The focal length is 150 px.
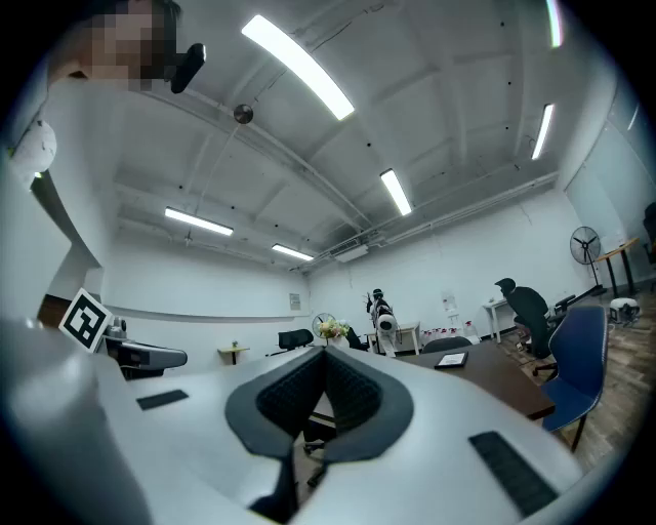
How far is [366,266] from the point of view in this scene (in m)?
4.405

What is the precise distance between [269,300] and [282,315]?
611 millimetres

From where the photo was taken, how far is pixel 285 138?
1876 millimetres

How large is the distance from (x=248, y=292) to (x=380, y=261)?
367.5cm

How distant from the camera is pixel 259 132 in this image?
1.597 m

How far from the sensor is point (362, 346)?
3639 millimetres

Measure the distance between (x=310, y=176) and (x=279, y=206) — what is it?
36.43 inches

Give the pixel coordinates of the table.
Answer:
[502,378]

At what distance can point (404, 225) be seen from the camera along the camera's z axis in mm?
3759

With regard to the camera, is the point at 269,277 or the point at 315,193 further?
the point at 269,277

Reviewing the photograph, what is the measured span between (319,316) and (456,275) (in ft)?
12.640

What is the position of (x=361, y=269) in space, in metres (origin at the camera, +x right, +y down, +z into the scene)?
(0.990, 0.068, 4.491)

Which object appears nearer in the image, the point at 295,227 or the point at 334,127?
the point at 334,127

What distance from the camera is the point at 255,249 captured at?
156.28 inches

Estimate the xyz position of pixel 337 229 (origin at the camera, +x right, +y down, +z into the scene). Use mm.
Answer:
(269, -1010, 4066)

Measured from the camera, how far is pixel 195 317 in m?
2.696

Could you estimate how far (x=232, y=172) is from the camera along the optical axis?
2.086 metres
